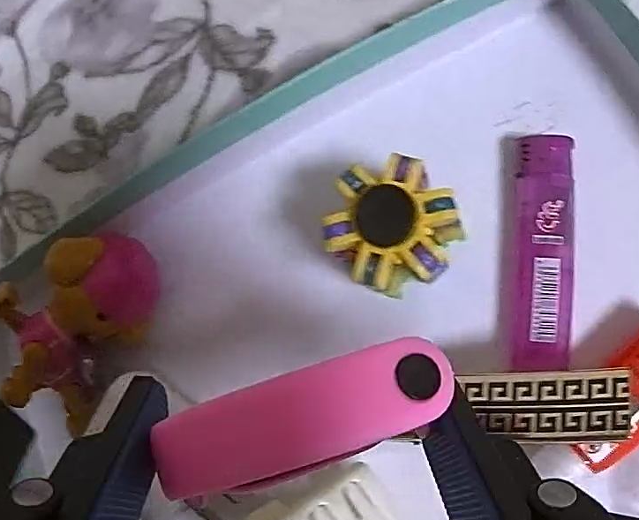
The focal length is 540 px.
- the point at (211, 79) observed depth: 0.217 meters.
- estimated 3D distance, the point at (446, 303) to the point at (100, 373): 0.131 meters.
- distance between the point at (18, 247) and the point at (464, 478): 0.225 meters.
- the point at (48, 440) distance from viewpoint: 0.209 meters.
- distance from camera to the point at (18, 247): 0.230 meters.
